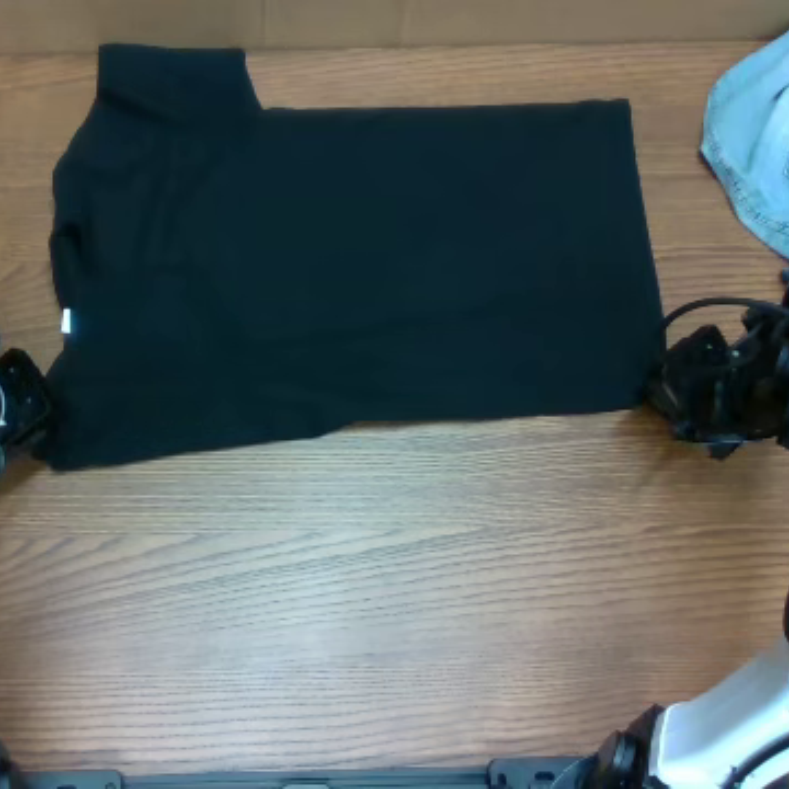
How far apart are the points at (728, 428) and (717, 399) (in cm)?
2.8
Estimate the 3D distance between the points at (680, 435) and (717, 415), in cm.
5.9
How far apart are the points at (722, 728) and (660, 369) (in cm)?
33.3
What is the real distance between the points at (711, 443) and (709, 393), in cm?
5.6
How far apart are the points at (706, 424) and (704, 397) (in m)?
0.027
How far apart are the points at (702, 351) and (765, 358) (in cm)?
13.5
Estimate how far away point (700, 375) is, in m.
0.842
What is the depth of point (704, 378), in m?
0.835
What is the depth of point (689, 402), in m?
0.846
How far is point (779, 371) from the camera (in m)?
0.696
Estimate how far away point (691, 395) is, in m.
0.843
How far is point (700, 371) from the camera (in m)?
0.847
